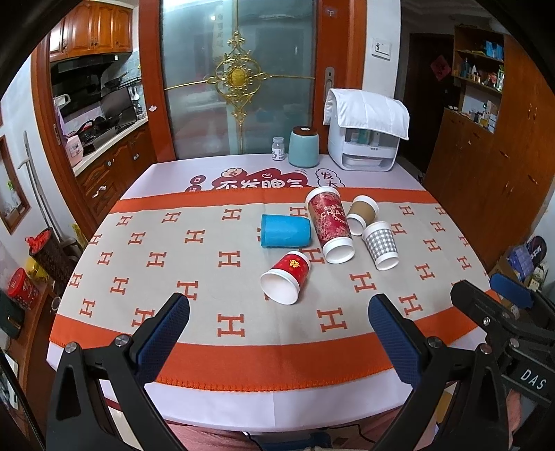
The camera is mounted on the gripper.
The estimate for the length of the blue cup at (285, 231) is one hundred four millimetres.
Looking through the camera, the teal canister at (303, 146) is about six hundred ninety-seven millimetres away.
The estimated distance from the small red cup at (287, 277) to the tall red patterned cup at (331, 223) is one hundred sixty-one millimetres.
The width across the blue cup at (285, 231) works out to sixty-eight millimetres.
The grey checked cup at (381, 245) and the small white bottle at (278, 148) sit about five hundred forty-six millimetres from each other.
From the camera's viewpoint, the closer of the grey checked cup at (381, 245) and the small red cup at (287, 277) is the small red cup.
